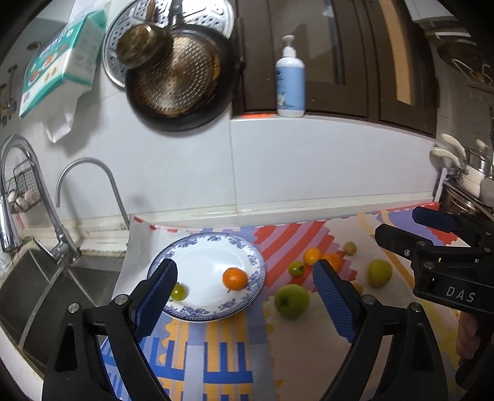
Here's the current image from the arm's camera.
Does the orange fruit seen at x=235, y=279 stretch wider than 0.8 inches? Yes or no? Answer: yes
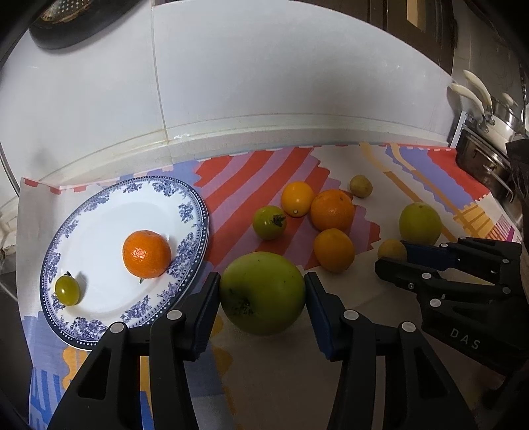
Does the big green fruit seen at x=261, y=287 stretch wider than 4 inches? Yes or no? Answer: no
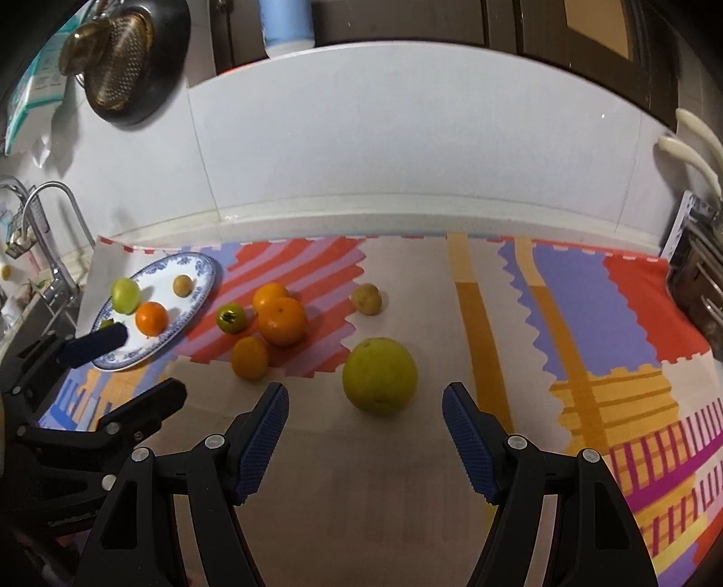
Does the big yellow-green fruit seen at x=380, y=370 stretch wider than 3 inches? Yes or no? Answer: no
